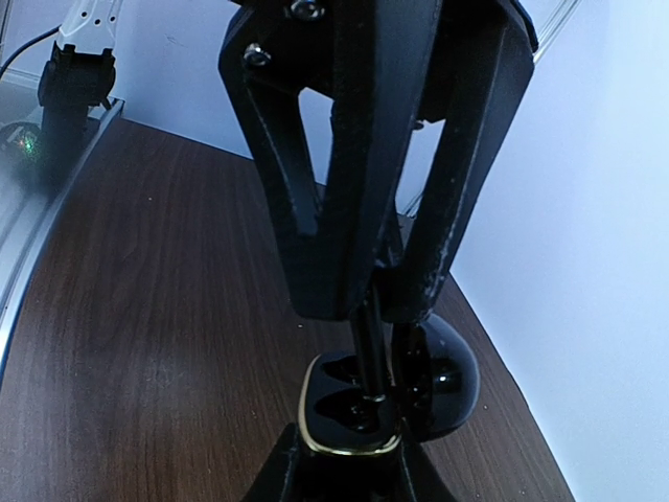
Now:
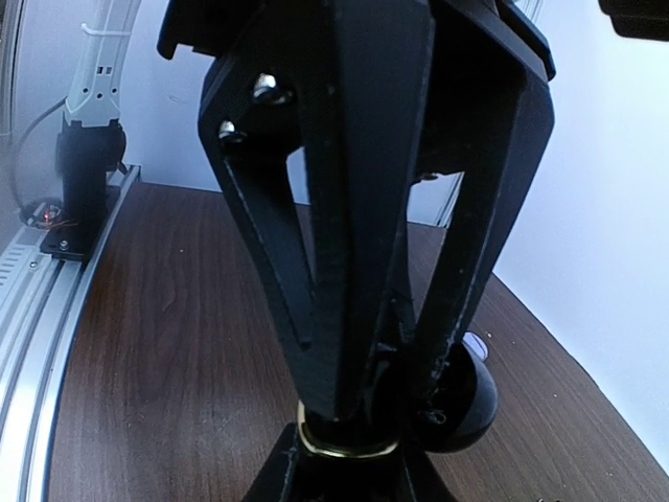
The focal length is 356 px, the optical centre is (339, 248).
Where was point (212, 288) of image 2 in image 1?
[174, 243]
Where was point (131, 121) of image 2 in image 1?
[121, 55]
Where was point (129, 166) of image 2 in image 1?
[112, 100]
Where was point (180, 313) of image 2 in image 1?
[139, 264]
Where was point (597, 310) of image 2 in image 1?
[542, 333]
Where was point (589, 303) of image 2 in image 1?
[536, 325]
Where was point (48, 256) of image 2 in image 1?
[16, 186]
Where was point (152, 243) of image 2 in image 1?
[122, 186]
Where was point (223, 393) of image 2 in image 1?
[169, 354]
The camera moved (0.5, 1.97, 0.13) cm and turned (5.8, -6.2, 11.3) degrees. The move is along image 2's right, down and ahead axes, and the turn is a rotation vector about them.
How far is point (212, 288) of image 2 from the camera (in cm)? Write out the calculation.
In image 1: (174, 243)
Lens distortion: too large to triangulate
Depth ≈ 38.5 cm
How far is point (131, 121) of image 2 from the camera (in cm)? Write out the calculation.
In image 1: (121, 55)
Lens distortion: too large to triangulate
Depth ≈ 53.8 cm
